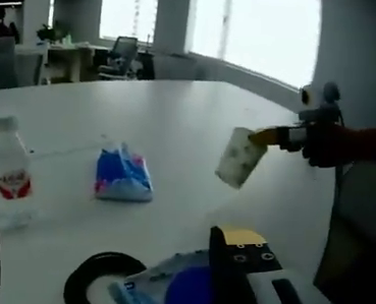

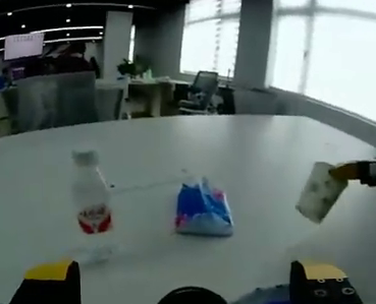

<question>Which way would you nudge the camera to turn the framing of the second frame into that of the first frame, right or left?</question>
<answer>right</answer>
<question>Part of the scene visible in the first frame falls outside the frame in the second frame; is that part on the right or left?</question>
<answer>right</answer>
